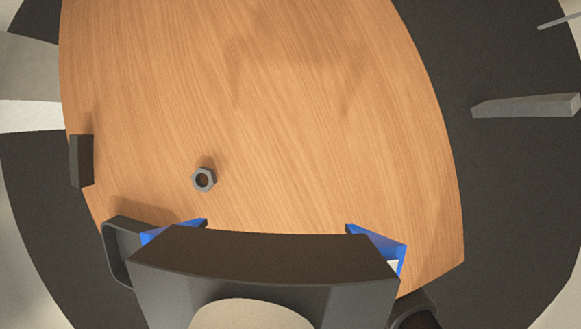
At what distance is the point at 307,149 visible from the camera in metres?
0.236

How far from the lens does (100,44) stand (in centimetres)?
22.2

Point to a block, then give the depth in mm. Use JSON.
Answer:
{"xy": [81, 160], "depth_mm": 222}

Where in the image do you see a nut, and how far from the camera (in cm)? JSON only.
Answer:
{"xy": [198, 181], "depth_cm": 23.9}

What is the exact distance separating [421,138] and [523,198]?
204.5 cm

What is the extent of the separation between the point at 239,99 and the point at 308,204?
0.140 metres

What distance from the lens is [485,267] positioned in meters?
1.188

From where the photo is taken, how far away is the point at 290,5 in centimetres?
21.3

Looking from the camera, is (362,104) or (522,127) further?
(522,127)

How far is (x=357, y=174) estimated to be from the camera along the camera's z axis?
238 millimetres

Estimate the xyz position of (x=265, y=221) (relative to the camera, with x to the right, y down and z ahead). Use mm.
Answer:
(-29, 67, 250)

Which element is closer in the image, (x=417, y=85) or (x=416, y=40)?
(x=417, y=85)

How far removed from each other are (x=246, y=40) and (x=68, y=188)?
7.057 ft

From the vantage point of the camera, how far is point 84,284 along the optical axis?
1.378m

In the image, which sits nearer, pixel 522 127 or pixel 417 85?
pixel 417 85

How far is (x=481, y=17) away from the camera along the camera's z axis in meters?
0.919

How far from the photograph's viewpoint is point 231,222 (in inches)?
9.90

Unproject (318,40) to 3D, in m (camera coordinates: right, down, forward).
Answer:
(0.032, -0.138, 0.219)

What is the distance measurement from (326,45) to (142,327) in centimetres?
256.9
